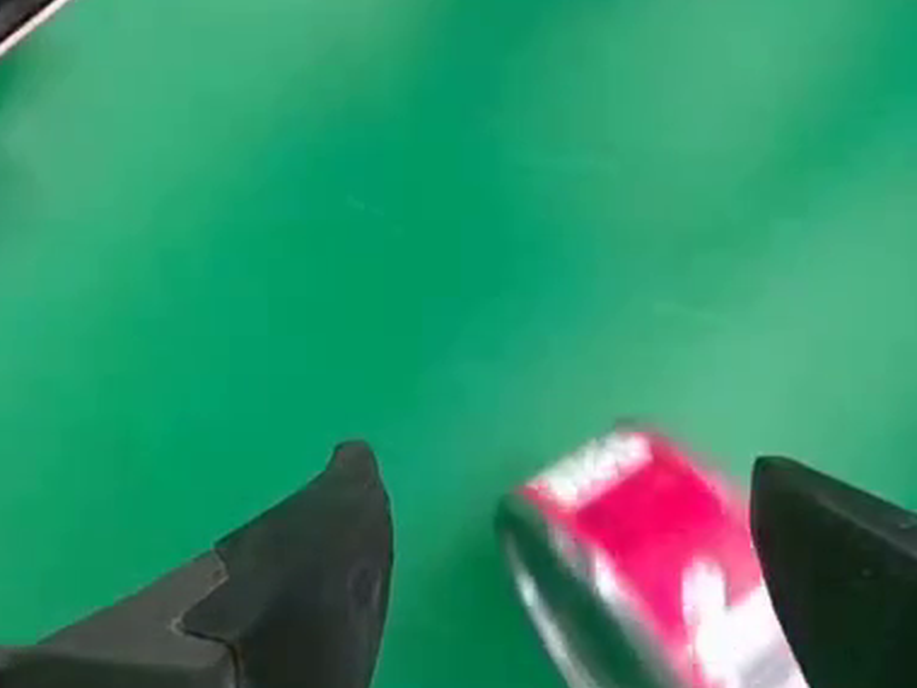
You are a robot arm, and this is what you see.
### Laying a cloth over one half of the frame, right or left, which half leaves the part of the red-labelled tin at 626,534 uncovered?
left

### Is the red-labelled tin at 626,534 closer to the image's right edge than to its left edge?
yes

